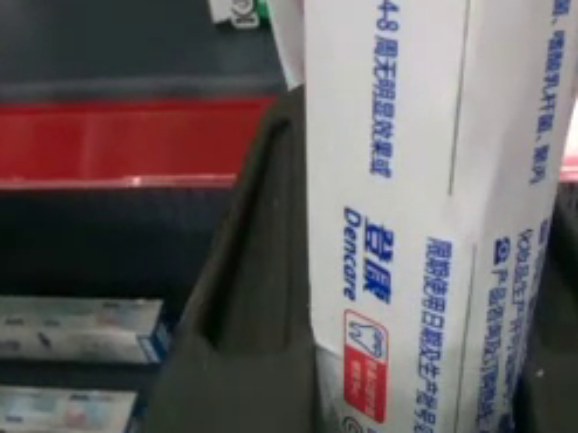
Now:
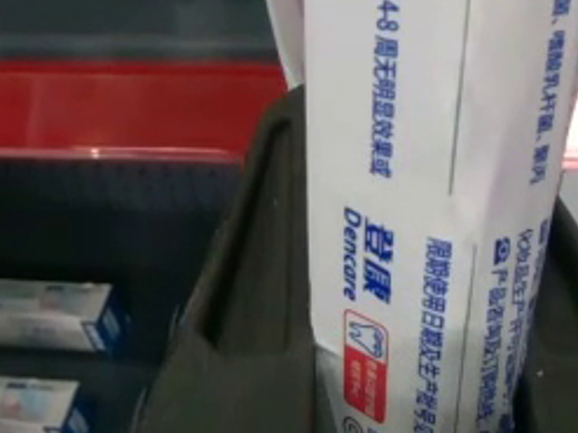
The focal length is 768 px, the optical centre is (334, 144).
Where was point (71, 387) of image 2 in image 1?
[130, 397]
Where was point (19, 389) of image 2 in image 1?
[82, 401]
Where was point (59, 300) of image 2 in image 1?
[115, 316]
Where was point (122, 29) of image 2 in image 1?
[170, 69]
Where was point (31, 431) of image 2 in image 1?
out of view
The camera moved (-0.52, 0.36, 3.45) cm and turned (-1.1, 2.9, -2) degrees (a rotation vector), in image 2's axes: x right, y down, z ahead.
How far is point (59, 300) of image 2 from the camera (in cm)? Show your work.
In image 1: (115, 316)
Lens distortion: small
Without the rotation = (115, 316) rotated by (1.1, -2.9, 2) degrees = (68, 295)
Disparity in x = 68 - 59 = 9 px, too small to triangulate
Estimated depth ≈ 68.7 cm
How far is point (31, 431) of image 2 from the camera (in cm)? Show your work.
In image 1: out of view, so can't triangulate
Estimated depth ≈ 60.6 cm
